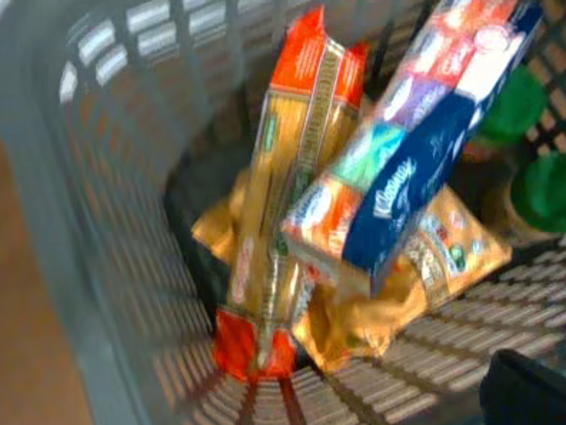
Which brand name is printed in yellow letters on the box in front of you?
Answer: Kleenex, but the letters are white
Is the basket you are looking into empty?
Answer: No, there are several items inside it.
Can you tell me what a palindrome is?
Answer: A palindrome is a word or phrase that reads the same forwards and backwards.
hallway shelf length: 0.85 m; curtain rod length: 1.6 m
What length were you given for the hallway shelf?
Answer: 0.85 m
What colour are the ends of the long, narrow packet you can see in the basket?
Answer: Red
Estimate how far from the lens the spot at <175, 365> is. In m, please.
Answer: 0.255 m
